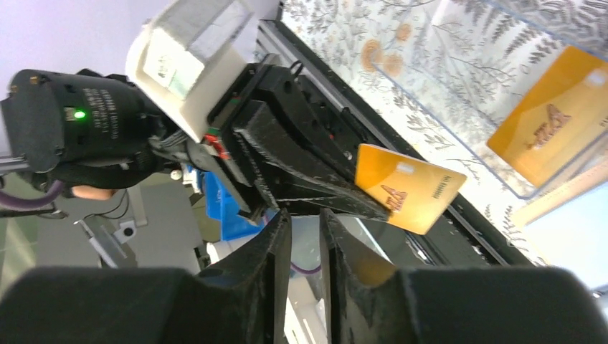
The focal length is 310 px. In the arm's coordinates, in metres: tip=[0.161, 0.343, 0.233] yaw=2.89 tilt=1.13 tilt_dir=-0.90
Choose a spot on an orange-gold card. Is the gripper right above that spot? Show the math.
Orange-gold card: pixel (412, 185)
Where the gripper would land: (408, 188)
Gap right in the image ≈ 0.004 m
Gap up in the image ≈ 0.003 m
Image right, in the arm's axes = (cos(yaw), sin(yaw)) = (cos(2.89), sin(2.89)) = (-0.969, 0.249)
Image up, in the arm's axes = (-sin(yaw), cos(yaw)) = (-0.249, -0.969)
Move = gap right · image right + gap up · image up = 0.004 · (-0.969, 0.249) + 0.003 · (-0.249, -0.969) = (-0.005, -0.002) m
New position = tip + move = (0.161, 0.343) + (-0.005, -0.002) = (0.156, 0.341) m
Distance to move = √((-0.005)² + (-0.002)²) = 0.005 m
Lined up (within 0.02 m)? 0.005 < 0.02, so yes
